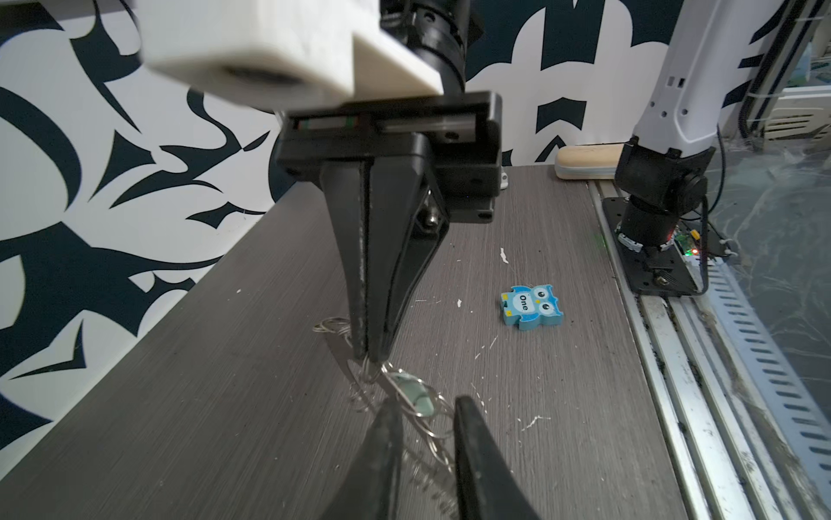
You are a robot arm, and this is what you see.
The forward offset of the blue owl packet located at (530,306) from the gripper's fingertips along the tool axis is 23 cm.
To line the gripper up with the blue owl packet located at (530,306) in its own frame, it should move 14 cm to the right and 14 cm down.
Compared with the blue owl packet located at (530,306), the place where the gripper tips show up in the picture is lower.
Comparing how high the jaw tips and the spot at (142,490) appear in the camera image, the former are higher.
